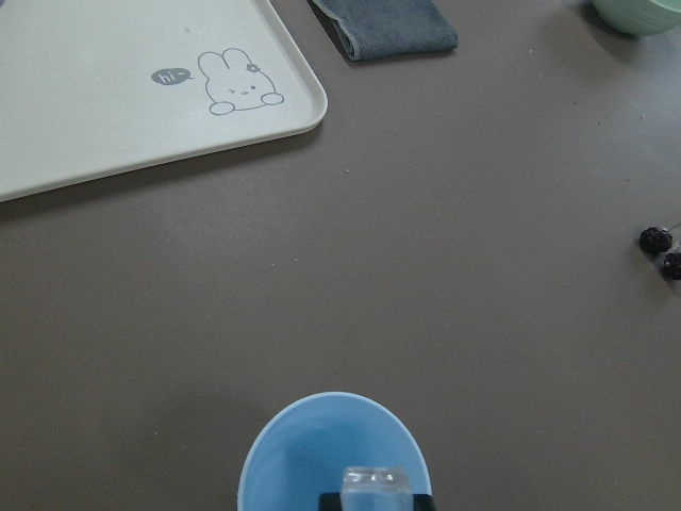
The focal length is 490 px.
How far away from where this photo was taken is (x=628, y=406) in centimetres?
34.1

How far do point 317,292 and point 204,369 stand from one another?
0.274 feet

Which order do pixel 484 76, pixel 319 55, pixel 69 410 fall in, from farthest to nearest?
1. pixel 484 76
2. pixel 319 55
3. pixel 69 410

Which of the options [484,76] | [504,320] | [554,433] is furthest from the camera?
[484,76]

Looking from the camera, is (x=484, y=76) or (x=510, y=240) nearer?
(x=510, y=240)

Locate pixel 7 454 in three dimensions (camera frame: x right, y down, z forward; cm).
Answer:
(-15.6, 9.1, 23.0)

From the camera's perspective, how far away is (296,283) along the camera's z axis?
31.3cm

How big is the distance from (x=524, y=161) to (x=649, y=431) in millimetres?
229

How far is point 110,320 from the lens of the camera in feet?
0.888

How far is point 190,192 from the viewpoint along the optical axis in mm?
323

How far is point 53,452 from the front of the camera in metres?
0.235

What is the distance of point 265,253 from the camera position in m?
0.317

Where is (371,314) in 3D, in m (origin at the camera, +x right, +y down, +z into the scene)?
(0.020, 0.036, 0.318)

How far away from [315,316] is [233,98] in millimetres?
179

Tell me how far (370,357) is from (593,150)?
0.317m

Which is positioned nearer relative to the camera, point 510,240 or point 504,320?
point 504,320

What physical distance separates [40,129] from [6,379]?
159 mm

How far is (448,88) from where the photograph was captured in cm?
44.7

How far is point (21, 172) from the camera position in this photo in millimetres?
294

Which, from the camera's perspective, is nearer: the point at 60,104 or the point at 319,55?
the point at 60,104

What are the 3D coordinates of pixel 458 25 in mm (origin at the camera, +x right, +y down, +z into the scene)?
(118, -236, 500)

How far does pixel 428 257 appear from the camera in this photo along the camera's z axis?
35.3 centimetres

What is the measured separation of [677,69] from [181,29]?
1.855 feet
